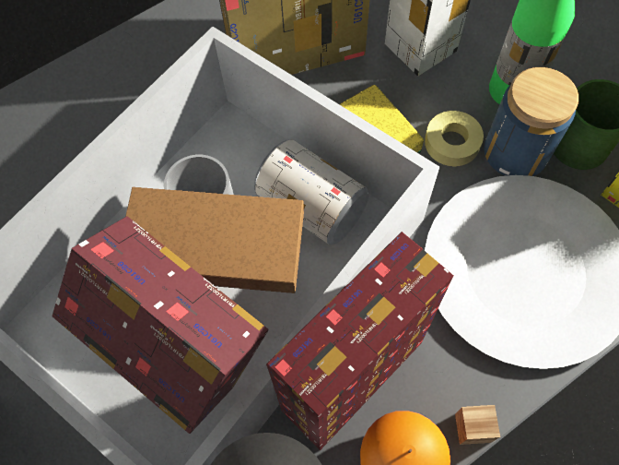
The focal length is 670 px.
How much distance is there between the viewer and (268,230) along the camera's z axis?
645 mm

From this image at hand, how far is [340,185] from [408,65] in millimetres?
244

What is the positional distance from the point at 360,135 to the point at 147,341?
30.5 centimetres

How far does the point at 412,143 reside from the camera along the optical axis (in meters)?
0.786

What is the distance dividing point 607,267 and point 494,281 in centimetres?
12.3

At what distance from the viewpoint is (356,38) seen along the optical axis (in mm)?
841

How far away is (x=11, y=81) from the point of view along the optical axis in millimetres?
1758

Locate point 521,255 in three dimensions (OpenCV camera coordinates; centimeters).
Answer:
(23.6, 2.5, 75.0)

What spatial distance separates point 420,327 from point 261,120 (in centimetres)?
35.3

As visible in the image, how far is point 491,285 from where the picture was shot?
2.414ft

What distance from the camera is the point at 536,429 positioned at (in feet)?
4.473

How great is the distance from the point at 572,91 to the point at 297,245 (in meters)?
0.332

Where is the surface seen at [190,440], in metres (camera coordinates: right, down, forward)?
(-0.120, 0.209, 0.675)

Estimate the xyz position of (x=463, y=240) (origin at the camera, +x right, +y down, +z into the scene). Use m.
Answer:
(0.173, 0.009, 0.755)

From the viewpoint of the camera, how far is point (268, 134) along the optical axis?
2.707 feet

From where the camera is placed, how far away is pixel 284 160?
2.372 ft

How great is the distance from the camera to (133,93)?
0.859 metres

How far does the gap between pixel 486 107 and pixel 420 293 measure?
1.300 ft
